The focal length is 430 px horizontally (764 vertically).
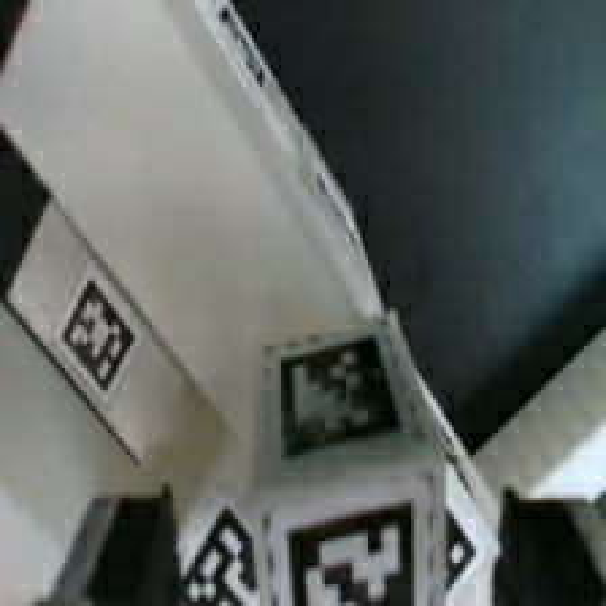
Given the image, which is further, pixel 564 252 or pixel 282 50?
pixel 564 252

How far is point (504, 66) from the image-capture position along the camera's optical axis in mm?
185

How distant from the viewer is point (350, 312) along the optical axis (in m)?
0.093

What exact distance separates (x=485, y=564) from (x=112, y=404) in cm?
13.7

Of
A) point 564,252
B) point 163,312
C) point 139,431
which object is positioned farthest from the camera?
point 564,252

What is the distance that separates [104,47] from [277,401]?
0.158ft

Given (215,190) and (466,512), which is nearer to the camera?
(215,190)

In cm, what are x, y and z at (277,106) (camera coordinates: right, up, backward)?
(-1.0, 3.5, -14.0)

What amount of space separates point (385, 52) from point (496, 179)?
2.42 inches

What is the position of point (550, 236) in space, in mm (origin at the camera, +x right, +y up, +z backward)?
(114, 16, -202)

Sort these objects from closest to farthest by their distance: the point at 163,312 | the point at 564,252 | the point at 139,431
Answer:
1. the point at 163,312
2. the point at 139,431
3. the point at 564,252

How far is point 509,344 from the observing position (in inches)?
8.37

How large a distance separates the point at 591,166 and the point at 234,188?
184 millimetres

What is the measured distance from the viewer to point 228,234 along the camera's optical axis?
0.087 meters

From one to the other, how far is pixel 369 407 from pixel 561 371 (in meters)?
0.184

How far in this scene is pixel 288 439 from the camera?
7.3cm

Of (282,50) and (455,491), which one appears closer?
(455,491)

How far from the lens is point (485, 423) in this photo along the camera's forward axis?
22.1 cm

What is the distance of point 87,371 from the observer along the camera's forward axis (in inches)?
6.57

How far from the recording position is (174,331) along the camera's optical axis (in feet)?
0.301

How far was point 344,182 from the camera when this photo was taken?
191mm

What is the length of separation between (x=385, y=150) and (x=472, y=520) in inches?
4.20

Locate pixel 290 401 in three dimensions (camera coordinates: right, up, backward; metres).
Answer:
(-0.003, -0.011, -0.080)
